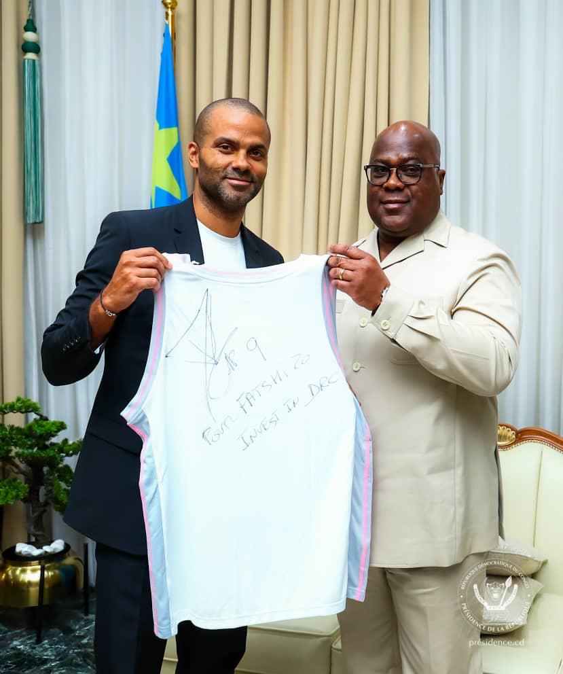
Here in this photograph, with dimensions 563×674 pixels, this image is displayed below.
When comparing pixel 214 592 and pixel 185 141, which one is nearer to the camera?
pixel 214 592

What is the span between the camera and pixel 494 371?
151 cm

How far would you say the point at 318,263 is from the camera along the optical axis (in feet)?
5.08

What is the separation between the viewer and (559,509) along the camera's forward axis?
7.98 ft

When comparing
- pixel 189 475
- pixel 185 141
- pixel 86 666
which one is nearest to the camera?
pixel 189 475

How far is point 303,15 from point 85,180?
127cm

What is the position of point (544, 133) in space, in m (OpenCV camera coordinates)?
(1.03, -0.80, 2.85)

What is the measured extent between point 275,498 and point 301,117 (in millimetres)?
1984

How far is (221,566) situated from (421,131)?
1.10m

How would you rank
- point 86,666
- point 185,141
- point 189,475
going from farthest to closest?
1. point 185,141
2. point 86,666
3. point 189,475

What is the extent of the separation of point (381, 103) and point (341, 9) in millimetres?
422

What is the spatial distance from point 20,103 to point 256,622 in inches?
110

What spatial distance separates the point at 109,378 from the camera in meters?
1.63

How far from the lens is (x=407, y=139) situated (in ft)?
5.63

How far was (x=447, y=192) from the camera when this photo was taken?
2961 millimetres

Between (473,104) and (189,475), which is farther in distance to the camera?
(473,104)

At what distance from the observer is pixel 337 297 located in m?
1.83

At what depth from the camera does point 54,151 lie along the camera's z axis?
11.5 feet

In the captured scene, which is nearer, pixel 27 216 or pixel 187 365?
pixel 187 365

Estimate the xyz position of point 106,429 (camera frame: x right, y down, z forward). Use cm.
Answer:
(-39, 21, 161)

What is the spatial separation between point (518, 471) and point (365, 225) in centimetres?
115

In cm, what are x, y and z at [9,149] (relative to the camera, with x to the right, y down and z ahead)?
(-125, -87, 334)

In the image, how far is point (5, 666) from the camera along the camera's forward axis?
267 cm
